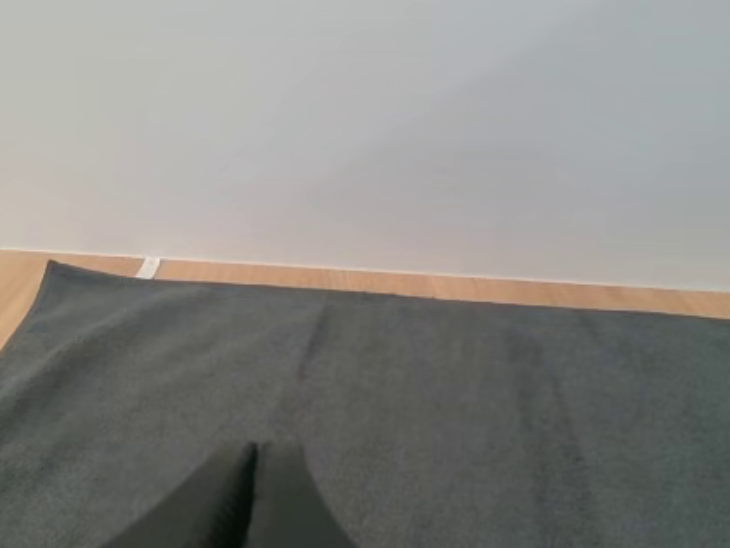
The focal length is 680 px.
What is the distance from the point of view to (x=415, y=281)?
0.49 meters

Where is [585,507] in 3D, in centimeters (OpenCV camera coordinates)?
(9.8, 10.5, 30.1)

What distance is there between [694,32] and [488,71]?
0.406 ft

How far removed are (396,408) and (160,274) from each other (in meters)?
0.21

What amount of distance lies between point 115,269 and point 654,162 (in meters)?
0.38

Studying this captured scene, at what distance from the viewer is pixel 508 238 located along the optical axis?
0.48 meters

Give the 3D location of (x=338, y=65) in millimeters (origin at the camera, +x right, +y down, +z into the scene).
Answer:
(-17, -131, 427)

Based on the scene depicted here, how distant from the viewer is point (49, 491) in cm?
28.3

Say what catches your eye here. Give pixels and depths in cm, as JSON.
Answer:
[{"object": "towel", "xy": [495, 463], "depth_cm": 32.2}]

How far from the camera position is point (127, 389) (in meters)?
0.35

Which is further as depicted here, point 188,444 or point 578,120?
point 578,120

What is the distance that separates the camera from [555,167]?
0.46 metres

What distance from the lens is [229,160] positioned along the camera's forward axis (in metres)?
0.46

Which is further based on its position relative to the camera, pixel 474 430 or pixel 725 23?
pixel 725 23

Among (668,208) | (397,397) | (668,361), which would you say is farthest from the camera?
(668,208)

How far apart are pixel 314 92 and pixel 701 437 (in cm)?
29.9

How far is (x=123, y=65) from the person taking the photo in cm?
42.5

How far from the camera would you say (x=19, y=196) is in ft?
1.53
